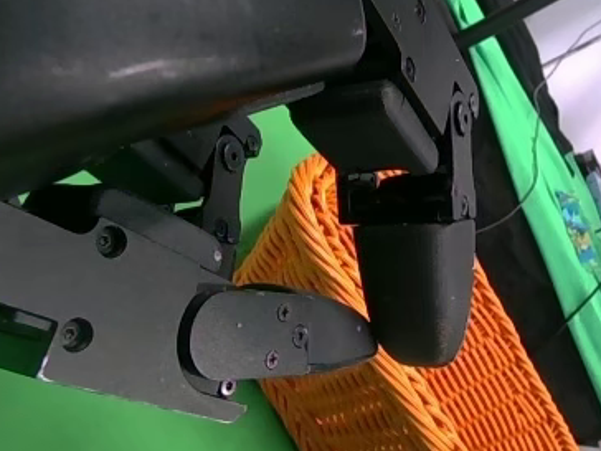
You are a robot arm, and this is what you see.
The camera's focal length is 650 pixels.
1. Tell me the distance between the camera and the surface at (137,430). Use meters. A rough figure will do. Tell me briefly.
Somewhere near 0.25 m.
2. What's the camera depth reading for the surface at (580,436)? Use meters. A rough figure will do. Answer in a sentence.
The camera is 0.89 m from the surface at (580,436).
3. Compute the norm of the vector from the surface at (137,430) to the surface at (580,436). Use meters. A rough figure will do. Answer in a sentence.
The distance is about 0.82 m.
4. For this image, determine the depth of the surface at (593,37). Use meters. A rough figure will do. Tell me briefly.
1.62 m from the camera.
